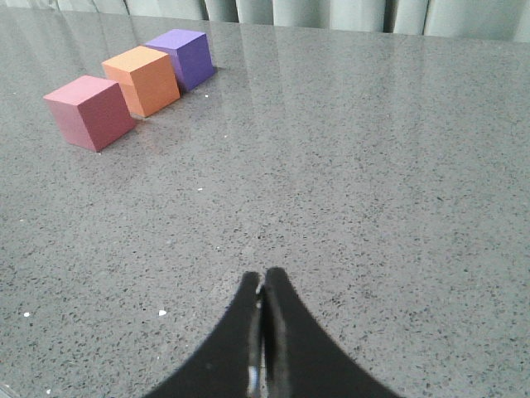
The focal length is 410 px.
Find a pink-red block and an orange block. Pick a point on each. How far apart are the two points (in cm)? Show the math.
Pink-red block: at (89, 109), depth ≈ 44.0 cm
Orange block: at (144, 74), depth ≈ 49.1 cm
Difference across the image ≈ 6.9 cm
Depth difference = 49.1 − 44.0 = 5.1 cm
Straight-line distance = √(difference across the image² + depth difference²) = √(6.9² + 5.1²) = 8.6 cm
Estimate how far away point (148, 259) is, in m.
0.327
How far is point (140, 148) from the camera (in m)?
0.460
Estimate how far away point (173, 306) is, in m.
0.290
